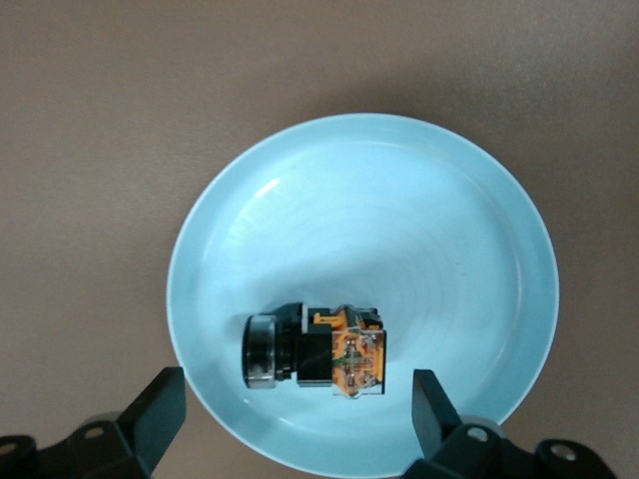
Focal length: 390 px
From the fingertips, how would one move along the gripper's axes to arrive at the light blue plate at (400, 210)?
right by 4.8 cm; up by 7.6 cm; forward by 2.9 cm
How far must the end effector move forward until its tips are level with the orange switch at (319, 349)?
approx. 1.2 cm
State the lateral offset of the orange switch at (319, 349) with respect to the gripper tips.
right by 0.9 cm
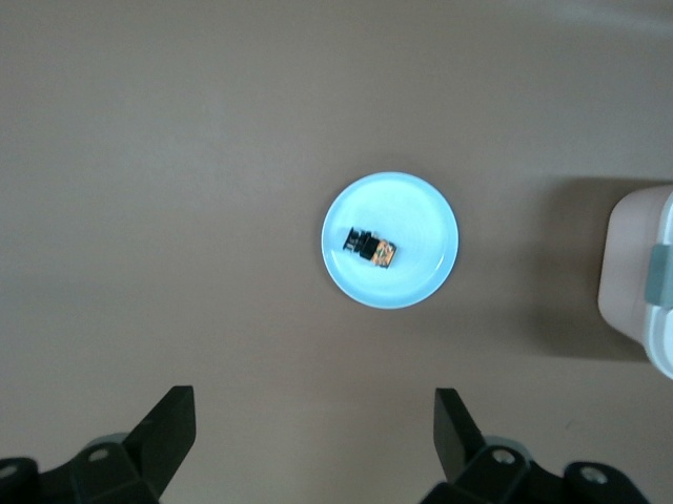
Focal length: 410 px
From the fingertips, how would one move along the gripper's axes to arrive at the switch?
right by 5.0 cm; up by 4.1 cm; forward by 38.4 cm
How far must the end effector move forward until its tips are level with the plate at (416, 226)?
approx. 40.9 cm
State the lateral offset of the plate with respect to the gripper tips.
right by 11.6 cm
